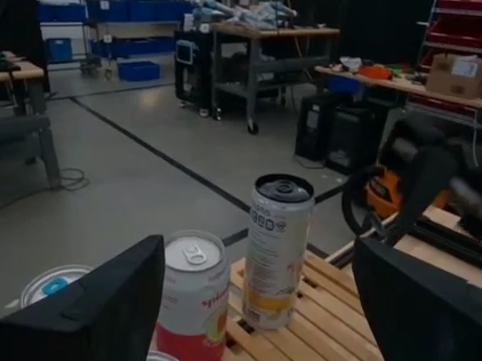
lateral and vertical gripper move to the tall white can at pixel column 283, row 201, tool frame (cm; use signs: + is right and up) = 3, -6
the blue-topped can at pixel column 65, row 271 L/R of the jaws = left
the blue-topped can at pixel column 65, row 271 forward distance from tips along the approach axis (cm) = 12
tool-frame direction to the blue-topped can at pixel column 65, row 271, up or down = down
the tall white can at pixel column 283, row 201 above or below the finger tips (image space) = above
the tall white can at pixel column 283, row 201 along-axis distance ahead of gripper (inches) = 8
